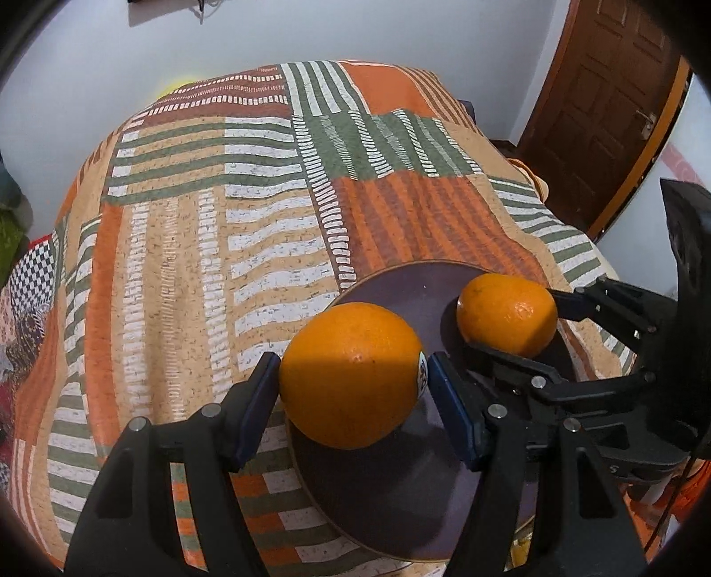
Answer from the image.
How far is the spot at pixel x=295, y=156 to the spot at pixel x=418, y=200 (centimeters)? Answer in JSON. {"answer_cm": 12.8}
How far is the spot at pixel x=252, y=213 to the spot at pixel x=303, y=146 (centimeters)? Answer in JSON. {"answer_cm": 10.0}
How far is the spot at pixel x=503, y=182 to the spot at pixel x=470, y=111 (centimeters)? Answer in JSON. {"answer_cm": 108.4}
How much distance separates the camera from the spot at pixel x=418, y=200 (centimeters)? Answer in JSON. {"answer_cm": 23.9}
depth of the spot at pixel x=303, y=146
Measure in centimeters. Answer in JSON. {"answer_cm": 25.3}
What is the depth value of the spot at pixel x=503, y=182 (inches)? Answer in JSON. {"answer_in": 12.0}
